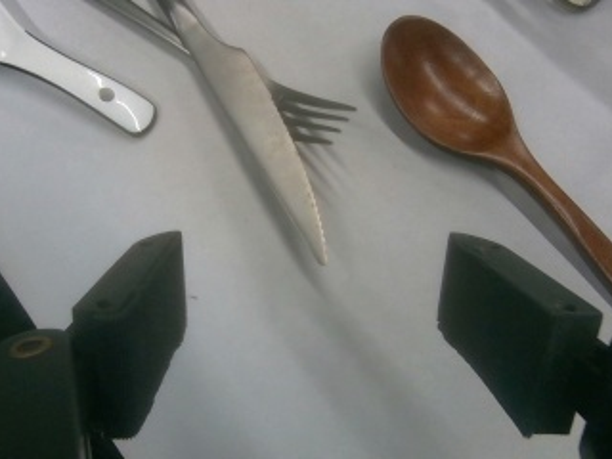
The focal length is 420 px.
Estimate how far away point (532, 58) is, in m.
0.184
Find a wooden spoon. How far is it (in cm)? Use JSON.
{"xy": [448, 94], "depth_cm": 16.3}
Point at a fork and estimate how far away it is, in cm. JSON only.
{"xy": [299, 106], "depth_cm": 18.0}
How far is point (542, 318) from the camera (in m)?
0.068
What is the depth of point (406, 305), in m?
0.163
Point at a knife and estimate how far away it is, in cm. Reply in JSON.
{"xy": [226, 64], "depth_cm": 17.4}
